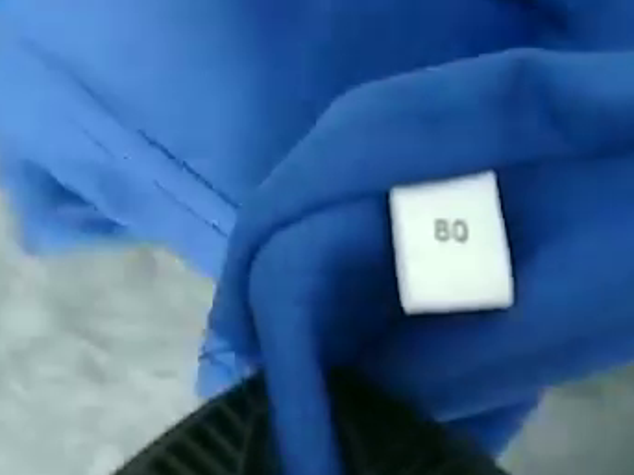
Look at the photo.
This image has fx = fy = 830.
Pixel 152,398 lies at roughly 21.2 centimetres from the camera.
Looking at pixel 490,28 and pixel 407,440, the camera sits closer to pixel 407,440.
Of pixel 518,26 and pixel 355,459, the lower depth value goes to pixel 355,459.
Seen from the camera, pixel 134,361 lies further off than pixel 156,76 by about 3.1 centimetres.
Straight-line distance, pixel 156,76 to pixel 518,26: 7.7 centimetres.
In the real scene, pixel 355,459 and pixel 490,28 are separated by 10.1 centimetres, point to point.
